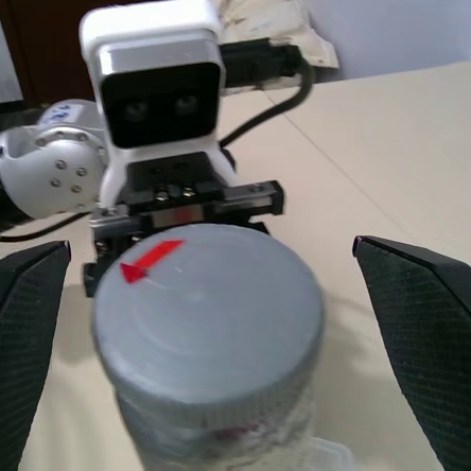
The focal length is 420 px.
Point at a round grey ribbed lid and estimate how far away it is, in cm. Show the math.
Pixel: (207, 343)
Endpoints: (93, 317), (321, 334)
Span in pixels = √((321 - 93)² + (334 - 317)²) = 229 px
Real span ≈ 4.9 cm
Distance from the camera = focal length × real span / span in pixels = 420 × 4.9 / 229 = 9.0 cm
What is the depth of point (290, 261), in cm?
9.8
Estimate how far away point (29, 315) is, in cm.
7.6
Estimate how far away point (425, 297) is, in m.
0.075
